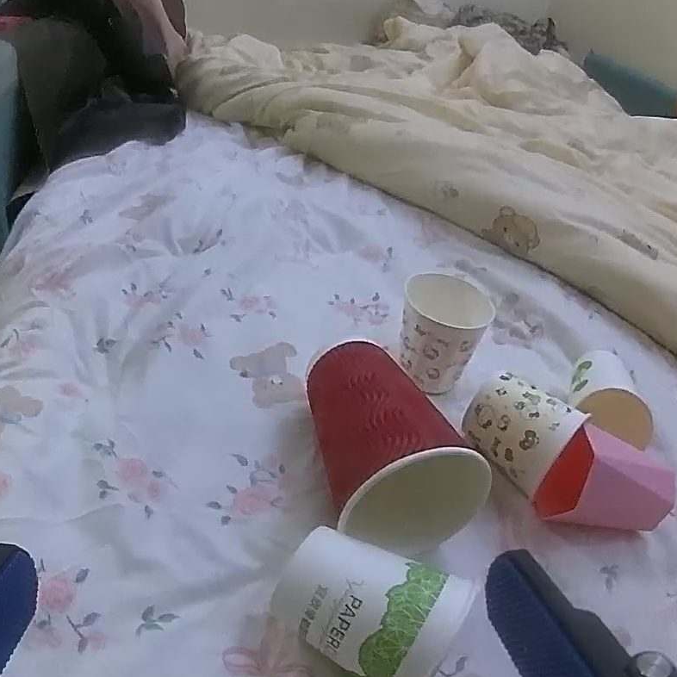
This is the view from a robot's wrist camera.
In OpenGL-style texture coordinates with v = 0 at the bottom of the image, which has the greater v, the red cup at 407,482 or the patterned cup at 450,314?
The patterned cup.
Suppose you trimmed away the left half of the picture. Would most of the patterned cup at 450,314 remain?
Yes.
